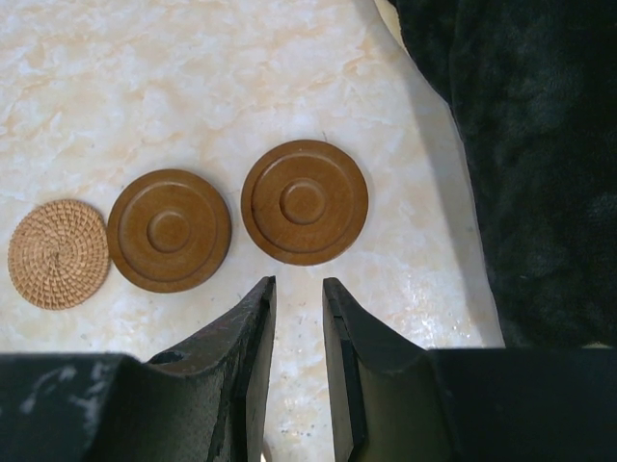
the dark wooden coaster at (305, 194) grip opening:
11 centimetres
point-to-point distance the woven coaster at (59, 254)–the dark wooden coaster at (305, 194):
23 centimetres
